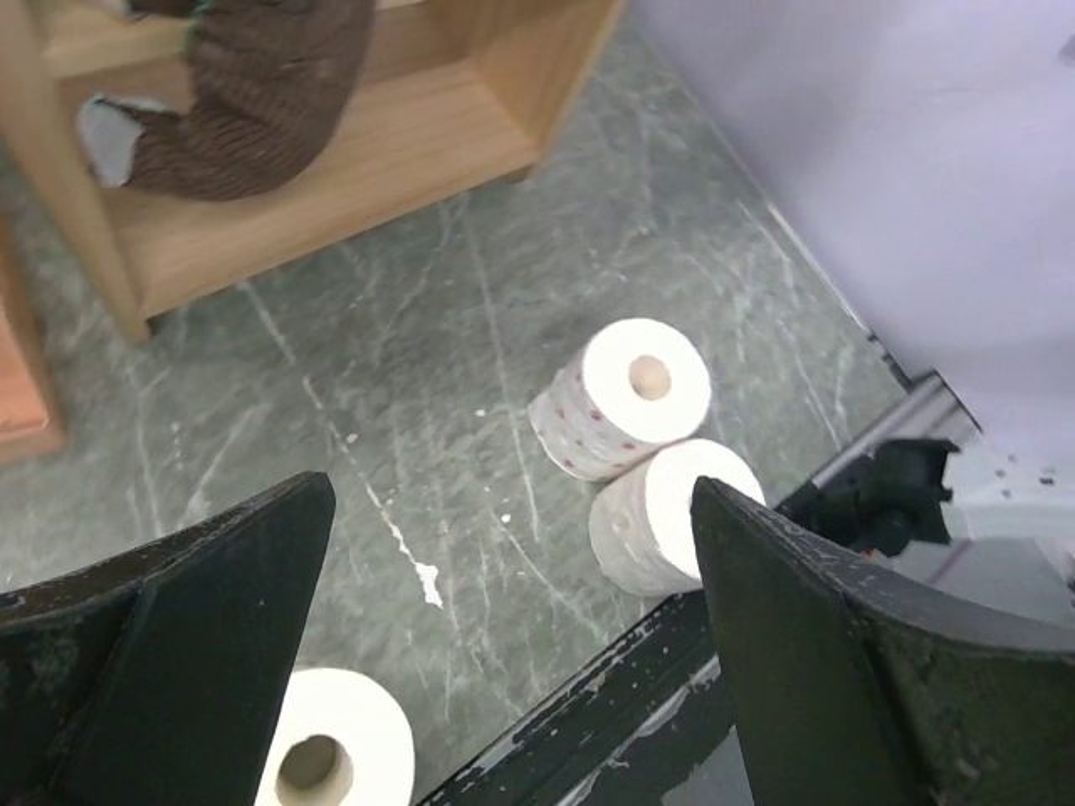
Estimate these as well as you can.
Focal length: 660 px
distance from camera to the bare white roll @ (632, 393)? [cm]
49.8 centimetres
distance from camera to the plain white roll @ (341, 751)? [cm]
35.9 centimetres
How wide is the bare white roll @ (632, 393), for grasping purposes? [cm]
9.7 centimetres
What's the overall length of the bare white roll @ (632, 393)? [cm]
15.2 centimetres
